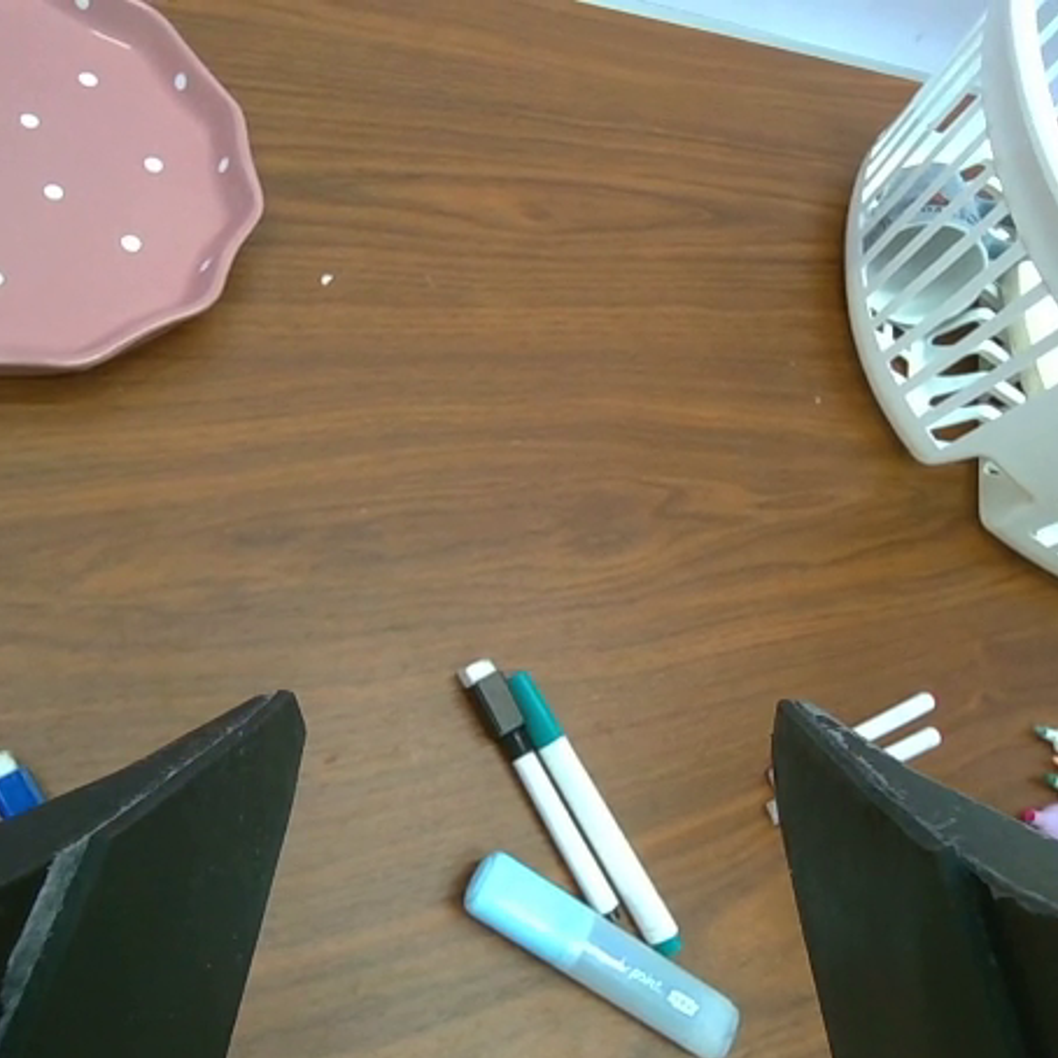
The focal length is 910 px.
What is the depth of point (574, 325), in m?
0.444
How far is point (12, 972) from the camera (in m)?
0.072
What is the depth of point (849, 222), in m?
0.540
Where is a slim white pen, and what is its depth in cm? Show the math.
Location: (483, 681)
Edges: (473, 665), (614, 912)
Span in the image = sqrt((614 - 473)**2 + (912 - 665)**2) = 284 px
Actual span ~ 10.7 cm
Distance = focal length * actual span / span in the image = 910 * 10.7 / 284 = 34.3 cm
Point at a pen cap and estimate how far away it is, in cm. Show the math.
Location: (546, 728)
Edges: (515, 673), (550, 742)
Span in the image = sqrt((550 - 515)**2 + (742 - 673)**2) = 77 px
Actual span ~ 3.0 cm
Distance = focal length * actual span / span in the image = 910 * 3.0 / 77 = 35.5 cm
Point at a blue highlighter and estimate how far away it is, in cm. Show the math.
Location: (509, 898)
Edges: (586, 986), (621, 931)
Span in the image = sqrt((621 - 586)**2 + (986 - 931)**2) = 65 px
Actual span ~ 2.2 cm
Distance = focal length * actual span / span in the image = 910 * 2.2 / 65 = 30.8 cm
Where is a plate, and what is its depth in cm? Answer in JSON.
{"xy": [43, 196], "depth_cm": 33.8}
